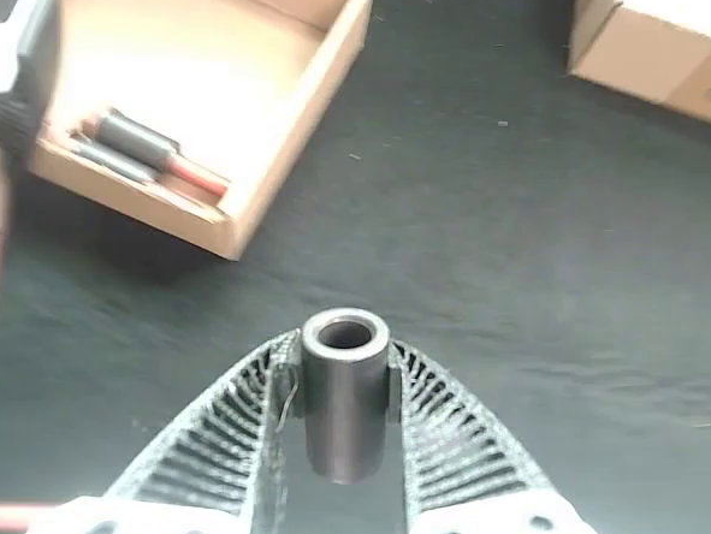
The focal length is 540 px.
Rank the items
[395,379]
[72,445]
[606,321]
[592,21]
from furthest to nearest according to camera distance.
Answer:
1. [592,21]
2. [606,321]
3. [72,445]
4. [395,379]

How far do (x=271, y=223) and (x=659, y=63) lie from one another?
0.839 ft

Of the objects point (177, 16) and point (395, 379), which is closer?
point (395, 379)

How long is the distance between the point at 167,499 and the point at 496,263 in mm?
216

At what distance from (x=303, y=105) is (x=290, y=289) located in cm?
8.3

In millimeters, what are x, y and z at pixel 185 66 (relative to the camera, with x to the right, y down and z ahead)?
(-89, -105, 286)

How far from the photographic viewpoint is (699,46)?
1.053 ft

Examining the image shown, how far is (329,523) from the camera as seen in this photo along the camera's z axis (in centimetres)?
20.9

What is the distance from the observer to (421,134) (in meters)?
0.301

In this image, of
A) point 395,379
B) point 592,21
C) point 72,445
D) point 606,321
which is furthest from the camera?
point 592,21

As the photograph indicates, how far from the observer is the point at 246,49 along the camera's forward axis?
297 mm

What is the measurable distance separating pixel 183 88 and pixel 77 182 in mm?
76

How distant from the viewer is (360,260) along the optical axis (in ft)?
0.854

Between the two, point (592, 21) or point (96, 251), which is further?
point (592, 21)

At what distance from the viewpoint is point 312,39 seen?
307 millimetres

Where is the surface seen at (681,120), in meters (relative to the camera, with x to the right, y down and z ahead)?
(0.205, -0.092, 0.344)

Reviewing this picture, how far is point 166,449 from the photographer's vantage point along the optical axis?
9.0cm

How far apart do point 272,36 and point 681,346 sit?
0.875 feet

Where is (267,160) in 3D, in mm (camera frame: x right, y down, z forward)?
(-37, -45, 229)

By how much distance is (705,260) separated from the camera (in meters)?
0.294

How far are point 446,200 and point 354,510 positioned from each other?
15.5cm

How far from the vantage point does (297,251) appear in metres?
0.257

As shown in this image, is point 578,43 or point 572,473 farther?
point 578,43
